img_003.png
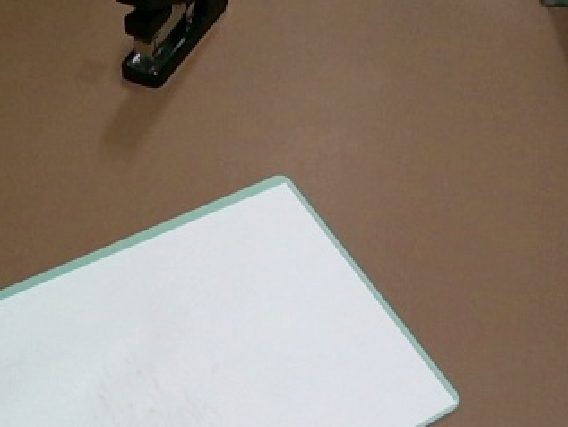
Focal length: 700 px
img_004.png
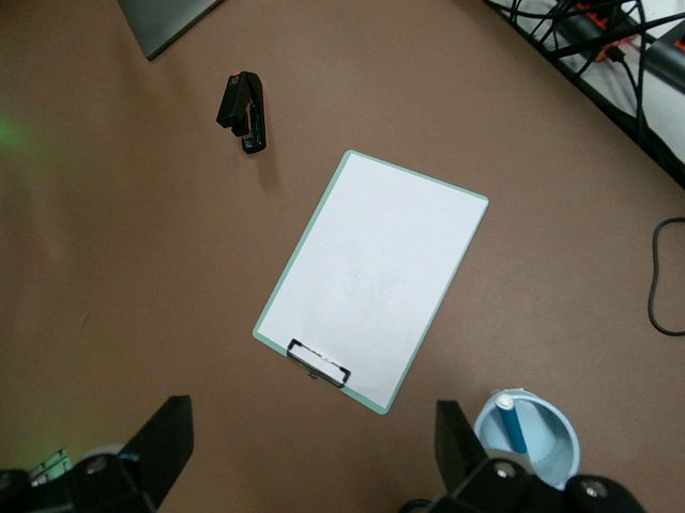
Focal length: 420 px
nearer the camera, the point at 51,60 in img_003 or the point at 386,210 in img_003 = point at 386,210 in img_003
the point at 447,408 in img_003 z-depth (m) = 0.421
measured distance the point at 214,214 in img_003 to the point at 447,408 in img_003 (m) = 0.216
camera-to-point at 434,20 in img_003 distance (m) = 0.682
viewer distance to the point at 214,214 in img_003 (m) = 0.516
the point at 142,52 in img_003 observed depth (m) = 0.603
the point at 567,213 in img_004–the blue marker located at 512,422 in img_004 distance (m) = 0.267
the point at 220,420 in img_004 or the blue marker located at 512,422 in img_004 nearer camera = blue marker located at 512,422 in img_004
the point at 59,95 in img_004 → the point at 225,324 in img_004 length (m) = 0.685
